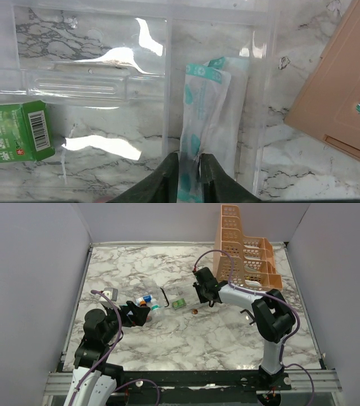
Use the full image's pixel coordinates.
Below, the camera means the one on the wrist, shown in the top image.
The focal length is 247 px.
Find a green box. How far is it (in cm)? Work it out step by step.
Position in the image: (24, 131)
Edge pixels: (26, 103), (28, 161)
Size in pixels = √((28 - 26)² + (161 - 103)²) = 58 px
True size ≈ 3.2 cm
Depth = focal length · true size / size in pixels = 247 · 3.2 / 58 = 13.6 cm
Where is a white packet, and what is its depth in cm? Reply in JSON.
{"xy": [206, 119], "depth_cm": 14.6}
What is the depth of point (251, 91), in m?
0.161
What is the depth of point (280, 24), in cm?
15.3
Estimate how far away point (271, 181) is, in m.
0.177
